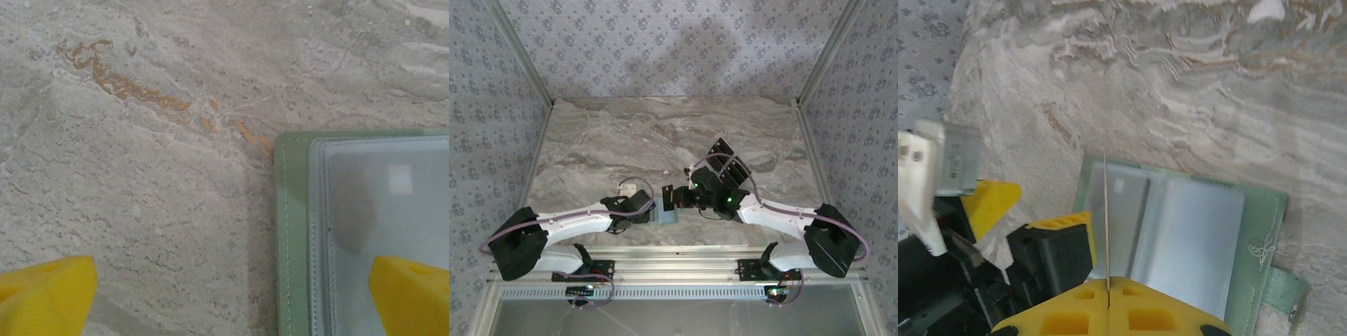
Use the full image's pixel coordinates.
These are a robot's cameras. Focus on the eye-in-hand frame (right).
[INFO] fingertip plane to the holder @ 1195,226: 9.5 centimetres
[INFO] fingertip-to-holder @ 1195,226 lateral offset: Right 5.9 centimetres
